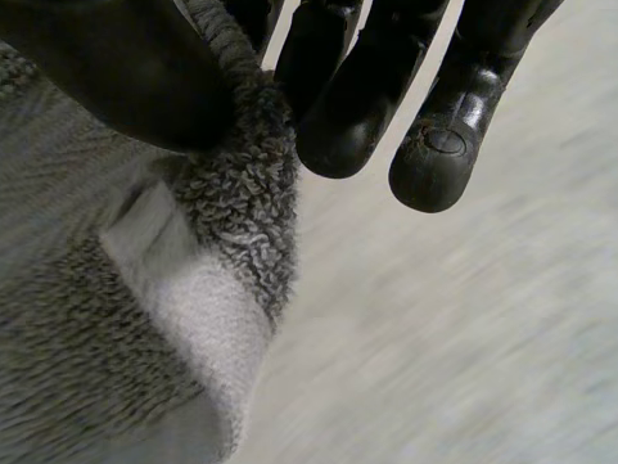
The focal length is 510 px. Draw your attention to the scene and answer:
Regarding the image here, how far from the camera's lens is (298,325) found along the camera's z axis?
57.8 cm

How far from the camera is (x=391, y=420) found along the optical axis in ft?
1.969

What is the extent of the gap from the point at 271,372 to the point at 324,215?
0.611ft

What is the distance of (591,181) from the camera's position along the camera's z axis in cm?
67.5

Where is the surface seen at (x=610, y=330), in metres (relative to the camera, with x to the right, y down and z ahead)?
(0.379, 0.124, 0.672)

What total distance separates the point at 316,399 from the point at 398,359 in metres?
0.107

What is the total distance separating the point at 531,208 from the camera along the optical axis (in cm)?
65.6

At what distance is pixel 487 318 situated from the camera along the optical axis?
63.5 centimetres

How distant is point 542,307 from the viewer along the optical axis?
652 millimetres

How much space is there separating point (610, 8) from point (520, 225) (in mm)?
330

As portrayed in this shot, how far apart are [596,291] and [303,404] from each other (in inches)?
15.69

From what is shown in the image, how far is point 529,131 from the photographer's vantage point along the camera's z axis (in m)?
0.663

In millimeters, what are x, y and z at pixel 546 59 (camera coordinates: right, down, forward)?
(309, -225, 674)

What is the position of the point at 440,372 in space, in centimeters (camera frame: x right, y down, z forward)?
(15.3, 16.5, 61.7)

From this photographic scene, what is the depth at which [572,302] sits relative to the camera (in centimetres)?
65.9

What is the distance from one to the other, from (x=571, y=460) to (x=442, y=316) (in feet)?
0.790

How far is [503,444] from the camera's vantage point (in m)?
0.631

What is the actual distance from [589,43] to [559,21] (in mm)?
50
